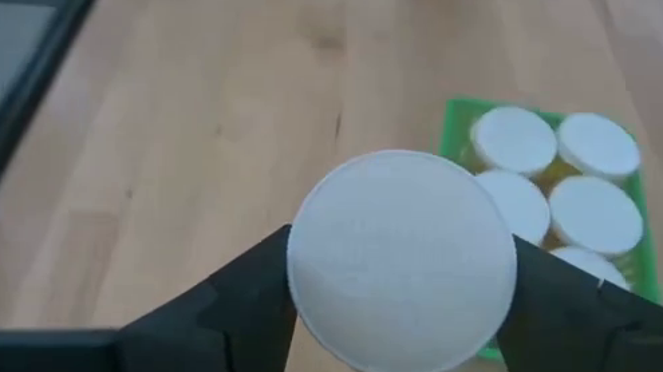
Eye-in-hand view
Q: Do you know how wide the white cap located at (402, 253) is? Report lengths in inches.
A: 1.8 in
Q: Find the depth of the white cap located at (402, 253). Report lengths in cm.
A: 8.7 cm
